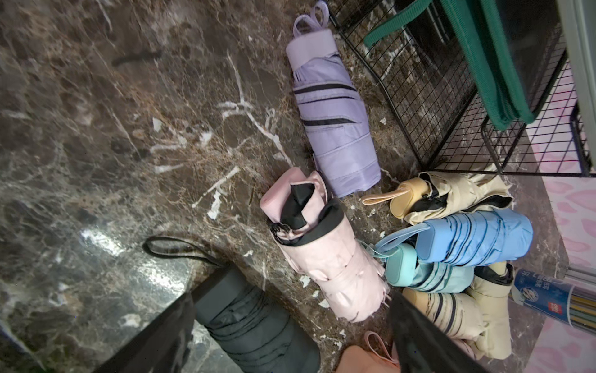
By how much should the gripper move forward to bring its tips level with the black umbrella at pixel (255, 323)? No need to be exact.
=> Roughly 0.06 meters.
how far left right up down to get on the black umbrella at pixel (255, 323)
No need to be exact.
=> Left by 0.03 meters; down by 0.11 meters.
